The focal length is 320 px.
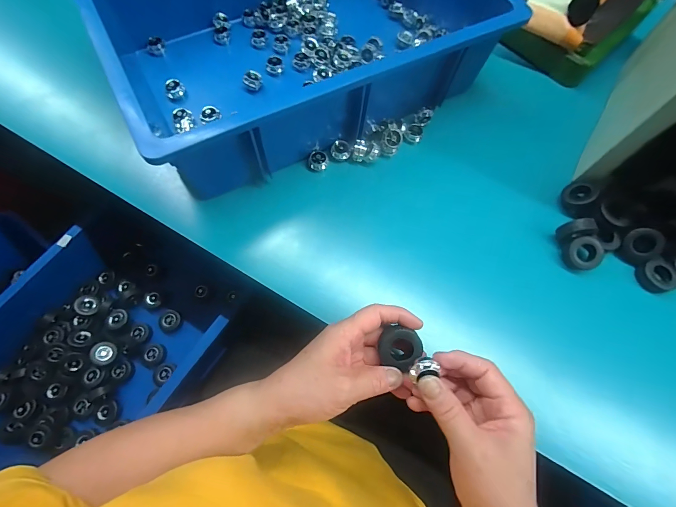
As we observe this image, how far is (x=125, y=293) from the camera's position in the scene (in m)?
0.558

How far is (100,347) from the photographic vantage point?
525mm

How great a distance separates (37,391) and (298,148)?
566 mm

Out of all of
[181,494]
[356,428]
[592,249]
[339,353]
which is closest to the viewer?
[181,494]

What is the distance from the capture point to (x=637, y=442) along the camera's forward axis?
23.83 inches

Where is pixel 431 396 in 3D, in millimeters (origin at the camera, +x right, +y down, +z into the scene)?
(71, 108, 244)

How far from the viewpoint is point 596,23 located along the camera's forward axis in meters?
0.480

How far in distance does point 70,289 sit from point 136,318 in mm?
117

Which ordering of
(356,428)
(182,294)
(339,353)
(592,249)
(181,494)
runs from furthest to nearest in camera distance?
(182,294) > (356,428) > (592,249) > (339,353) > (181,494)

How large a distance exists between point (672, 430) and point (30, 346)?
3.651 ft

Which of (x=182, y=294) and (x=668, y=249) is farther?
(x=182, y=294)

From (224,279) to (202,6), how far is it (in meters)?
0.429

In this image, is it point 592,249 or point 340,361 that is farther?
point 592,249

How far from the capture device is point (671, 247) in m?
0.383

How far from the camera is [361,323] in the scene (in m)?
0.272

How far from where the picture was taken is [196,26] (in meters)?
0.505

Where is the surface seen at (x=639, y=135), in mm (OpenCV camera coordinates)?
(317, -124, 340)

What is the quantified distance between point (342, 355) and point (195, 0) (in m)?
0.555

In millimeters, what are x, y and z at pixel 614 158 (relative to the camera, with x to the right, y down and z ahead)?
(313, -108, 366)

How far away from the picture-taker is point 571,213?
41.0cm

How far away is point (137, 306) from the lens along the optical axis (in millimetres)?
567

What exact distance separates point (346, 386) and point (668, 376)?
0.701 metres
